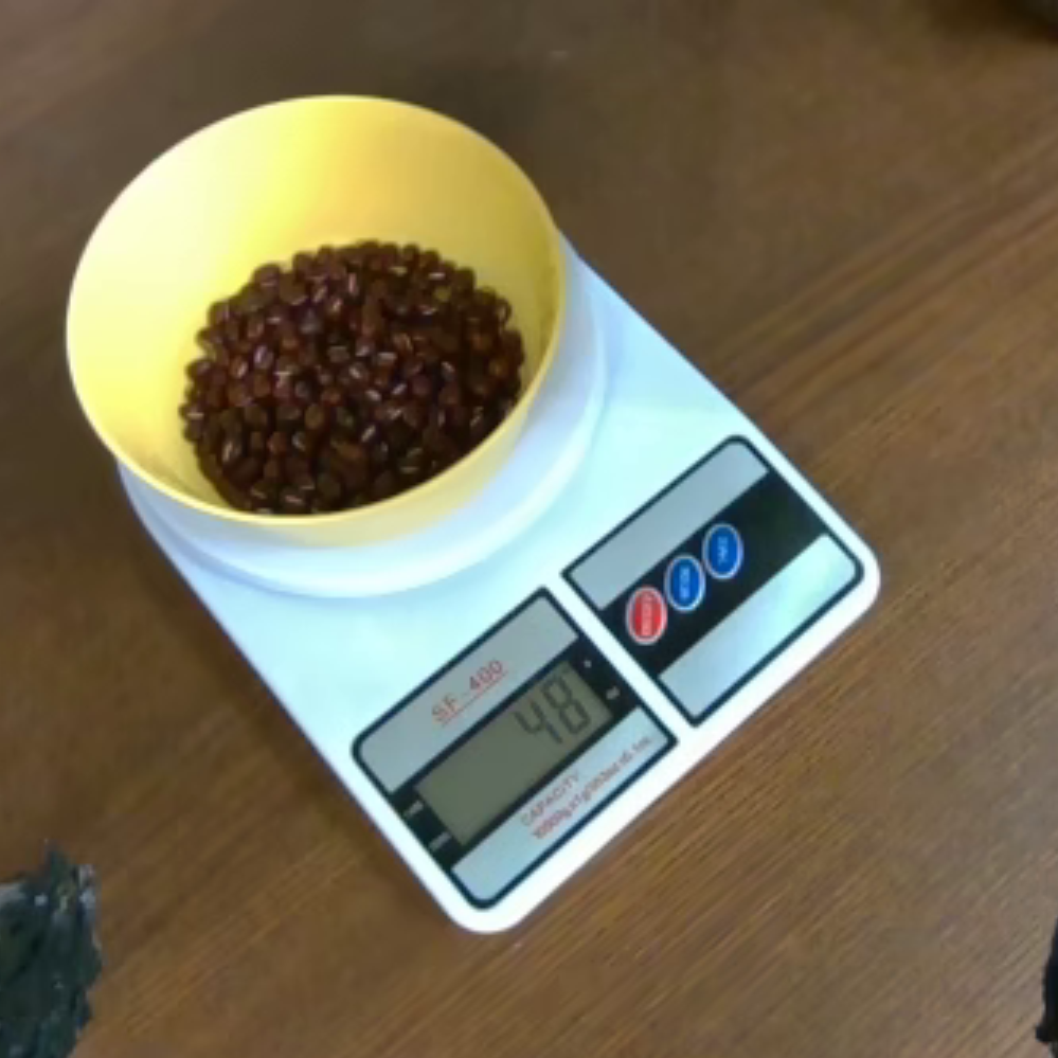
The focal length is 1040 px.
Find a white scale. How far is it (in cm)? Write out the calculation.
Location: (516, 656)
Opposite edges: (295, 717), (710, 388)
Apparent size = √((710 − 295)² + (717 − 388)²) = 530 px
Real size ≈ 15.1 cm
Depth = focal length × real size / apparent size = 1040 × 15.1 / 530 = 29.6 cm
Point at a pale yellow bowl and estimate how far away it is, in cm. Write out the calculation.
Location: (341, 169)
Opposite edges: (98, 224), (535, 399)
Apparent size = √((535 − 98)² + (399 − 224)²) = 471 px
Real size ≈ 11.7 cm
Depth = focal length × real size / apparent size = 1040 × 11.7 / 471 = 25.8 cm
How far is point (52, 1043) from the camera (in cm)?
8.9
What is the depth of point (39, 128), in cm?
37.7
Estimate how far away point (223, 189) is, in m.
0.274
